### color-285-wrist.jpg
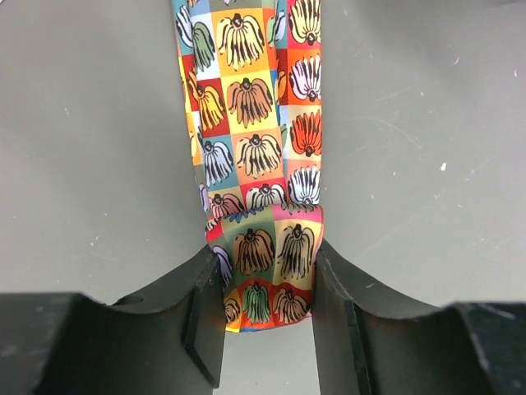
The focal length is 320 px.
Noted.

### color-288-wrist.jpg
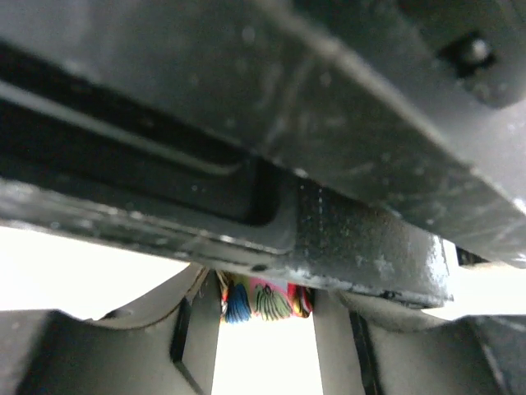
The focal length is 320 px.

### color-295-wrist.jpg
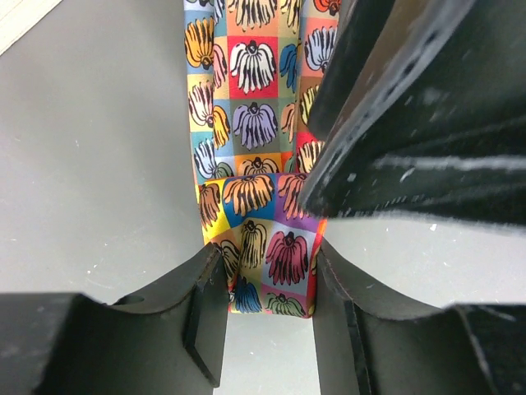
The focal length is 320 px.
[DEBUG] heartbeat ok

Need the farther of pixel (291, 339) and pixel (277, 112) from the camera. pixel (291, 339)
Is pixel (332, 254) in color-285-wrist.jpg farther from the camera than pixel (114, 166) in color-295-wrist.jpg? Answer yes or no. no
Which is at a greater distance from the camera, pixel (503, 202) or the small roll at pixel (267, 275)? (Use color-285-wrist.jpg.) pixel (503, 202)
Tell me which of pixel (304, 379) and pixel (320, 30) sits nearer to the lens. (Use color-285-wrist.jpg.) pixel (320, 30)
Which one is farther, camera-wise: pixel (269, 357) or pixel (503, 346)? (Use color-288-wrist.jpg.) pixel (269, 357)
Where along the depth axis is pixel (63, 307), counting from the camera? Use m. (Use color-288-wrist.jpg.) 0.035m
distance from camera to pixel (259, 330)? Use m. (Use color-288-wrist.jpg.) 0.166m
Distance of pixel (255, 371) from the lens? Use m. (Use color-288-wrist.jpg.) 0.172m
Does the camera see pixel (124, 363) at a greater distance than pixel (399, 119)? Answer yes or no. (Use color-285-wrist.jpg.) no
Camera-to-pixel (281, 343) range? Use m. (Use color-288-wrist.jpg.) 0.167m
